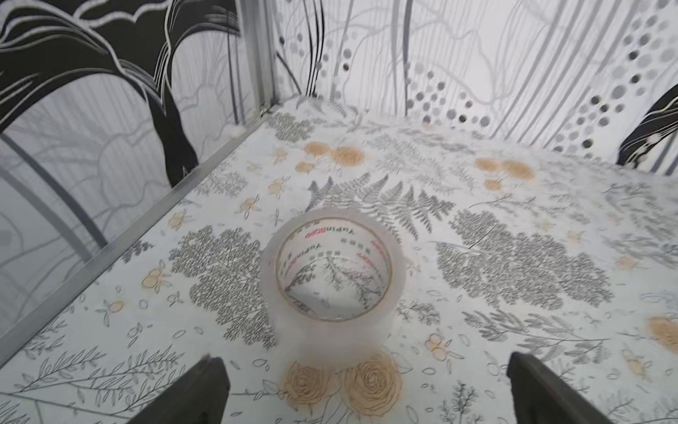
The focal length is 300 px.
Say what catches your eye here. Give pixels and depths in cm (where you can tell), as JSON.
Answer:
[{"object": "worktop", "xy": [532, 299], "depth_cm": 24.7}, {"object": "clear tape roll", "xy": [332, 270]}]

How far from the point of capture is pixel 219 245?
0.904ft

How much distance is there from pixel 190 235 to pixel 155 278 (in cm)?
4.5

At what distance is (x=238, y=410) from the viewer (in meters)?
0.189

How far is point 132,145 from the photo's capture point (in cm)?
31.3

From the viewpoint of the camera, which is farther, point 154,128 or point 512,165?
point 512,165

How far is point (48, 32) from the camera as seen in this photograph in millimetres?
233

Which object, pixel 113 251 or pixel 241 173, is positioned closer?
pixel 113 251

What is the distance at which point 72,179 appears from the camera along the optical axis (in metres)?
0.271

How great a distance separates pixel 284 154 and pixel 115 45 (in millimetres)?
178

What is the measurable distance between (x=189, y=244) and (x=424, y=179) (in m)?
0.250

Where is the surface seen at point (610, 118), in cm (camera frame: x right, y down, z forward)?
(35.9, -11.6, 37.0)

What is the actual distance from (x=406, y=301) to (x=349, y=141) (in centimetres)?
22.2

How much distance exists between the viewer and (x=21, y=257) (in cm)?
24.5

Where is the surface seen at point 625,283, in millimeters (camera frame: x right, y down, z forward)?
(262, 61, 261)

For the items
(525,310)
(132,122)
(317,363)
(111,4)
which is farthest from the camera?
(132,122)

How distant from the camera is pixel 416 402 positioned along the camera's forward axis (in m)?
0.194

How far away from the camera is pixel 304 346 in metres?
0.201
